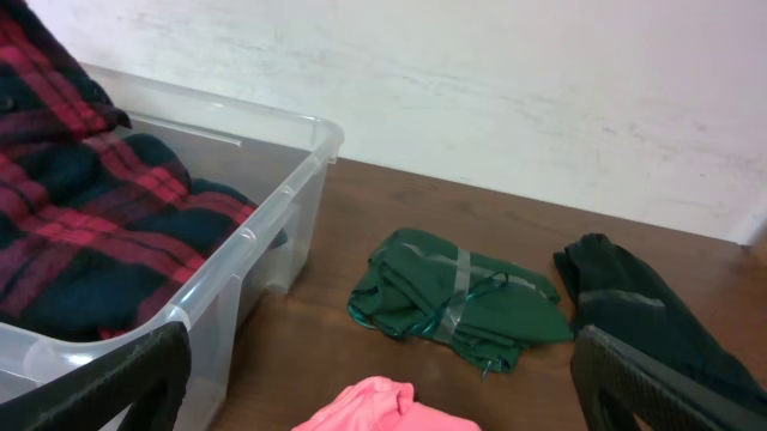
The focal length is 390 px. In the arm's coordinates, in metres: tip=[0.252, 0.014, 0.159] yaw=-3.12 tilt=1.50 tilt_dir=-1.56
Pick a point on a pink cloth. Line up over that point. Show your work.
Pink cloth: at (374, 406)
Spot straight below the gripper: below the picture
Gap right in the picture ≈ 0.014 m
Gap up in the picture ≈ 0.083 m
Picture right, in the arm's axes = (cos(yaw), sin(yaw)) = (cos(-3.12), sin(-3.12)) = (-1.000, -0.022)
Picture up, in the arm's axes = (-sin(yaw), cos(yaw)) = (0.022, -1.000)
Move = gap right × picture right + gap up × picture up = 0.014 × (-1.000, -0.022) + 0.083 × (0.022, -1.000) = (-0.012, -0.083) m
Goal = tip + move = (0.252, 0.014) + (-0.012, -0.083) = (0.240, -0.069) m
Distance to move = √((-0.012)² + (-0.083)²) = 0.084 m
Lined up already (within 0.02 m)? 0.084 ≥ 0.02, so no
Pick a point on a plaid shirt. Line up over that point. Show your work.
Plaid shirt: at (115, 225)
Spot straight below the gripper: below the picture
Gap right in the picture ≈ -0.155 m
Gap up in the picture ≈ 0.136 m
Picture right, in the arm's axes = (cos(yaw), sin(yaw)) = (cos(-3.12), sin(-3.12)) = (-1.000, -0.022)
Picture up, in the arm's axes = (-sin(yaw), cos(yaw)) = (0.022, -1.000)
Move = gap right × picture right + gap up × picture up = -0.155 × (-1.000, -0.022) + 0.136 × (0.022, -1.000) = (0.158, -0.133) m
Goal = tip + move = (0.252, 0.014) + (0.158, -0.133) = (0.410, -0.119) m
Distance to move = √(0.158² + (-0.133)²) = 0.207 m
Lined up already (within 0.02 m)? 0.207 ≥ 0.02, so no
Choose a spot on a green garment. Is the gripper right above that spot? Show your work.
Green garment: at (505, 298)
Spot straight below the gripper: below the picture
Gap right in the picture ≈ 0.120 m
Gap up in the picture ≈ 0.181 m
Picture right, in the arm's axes = (cos(yaw), sin(yaw)) = (cos(-3.12), sin(-3.12)) = (-1.000, -0.022)
Picture up, in the arm's axes = (-sin(yaw), cos(yaw)) = (0.022, -1.000)
Move = gap right × picture right + gap up × picture up = 0.120 × (-1.000, -0.022) + 0.181 × (0.022, -1.000) = (-0.116, -0.184) m
Goal = tip + move = (0.252, 0.014) + (-0.116, -0.184) = (0.136, -0.170) m
Distance to move = √((-0.116)² + (-0.184)²) = 0.218 m
Lined up (within 0.02 m)? 0.218 ≥ 0.02, so no
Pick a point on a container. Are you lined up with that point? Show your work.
Container: at (254, 147)
Spot straight below the gripper: below the picture
Gap right in the picture ≈ -0.111 m
Gap up in the picture ≈ 0.277 m
Picture right, in the arm's axes = (cos(yaw), sin(yaw)) = (cos(-3.12), sin(-3.12)) = (-1.000, -0.022)
Picture up, in the arm's axes = (-sin(yaw), cos(yaw)) = (0.022, -1.000)
Move = gap right × picture right + gap up × picture up = -0.111 × (-1.000, -0.022) + 0.277 × (0.022, -1.000) = (0.117, -0.275) m
Goal = tip + move = (0.252, 0.014) + (0.117, -0.275) = (0.369, -0.261) m
Distance to move = √(0.117² + (-0.275)²) = 0.299 m
Lined up (within 0.02 m)? 0.299 ≥ 0.02, so no
